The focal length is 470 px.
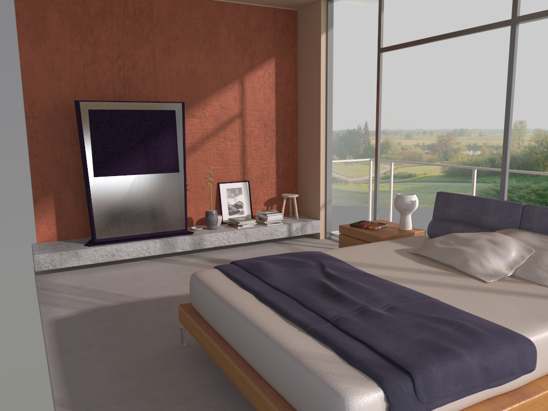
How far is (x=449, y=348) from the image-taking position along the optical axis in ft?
6.64

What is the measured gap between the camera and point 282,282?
9.68 ft

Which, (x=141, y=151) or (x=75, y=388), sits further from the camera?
(x=141, y=151)

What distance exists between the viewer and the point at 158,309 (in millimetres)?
4109

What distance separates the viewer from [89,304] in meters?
4.25

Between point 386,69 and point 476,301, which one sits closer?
point 476,301

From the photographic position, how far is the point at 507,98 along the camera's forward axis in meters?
4.04

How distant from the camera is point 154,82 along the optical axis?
228 inches

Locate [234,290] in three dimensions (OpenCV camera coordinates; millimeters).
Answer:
(-240, 520, 2891)

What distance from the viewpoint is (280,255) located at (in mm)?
3574

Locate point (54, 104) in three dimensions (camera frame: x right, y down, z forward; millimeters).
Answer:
(-2453, -1135, 5313)

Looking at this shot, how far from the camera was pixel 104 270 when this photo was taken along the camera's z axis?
5.27 metres

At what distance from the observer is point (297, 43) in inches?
262

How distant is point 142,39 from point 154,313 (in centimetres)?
337

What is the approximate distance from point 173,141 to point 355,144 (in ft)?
59.6

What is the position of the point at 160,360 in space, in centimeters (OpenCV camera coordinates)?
(-77, 105, 320)

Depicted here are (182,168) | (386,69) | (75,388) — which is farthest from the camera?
(386,69)

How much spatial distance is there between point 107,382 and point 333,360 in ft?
5.38

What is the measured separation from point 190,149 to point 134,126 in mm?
937

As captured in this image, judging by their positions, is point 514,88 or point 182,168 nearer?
point 514,88

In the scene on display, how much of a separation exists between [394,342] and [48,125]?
467cm

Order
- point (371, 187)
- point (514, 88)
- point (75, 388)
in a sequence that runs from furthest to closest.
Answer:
1. point (371, 187)
2. point (514, 88)
3. point (75, 388)

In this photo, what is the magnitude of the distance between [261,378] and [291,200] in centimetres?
471
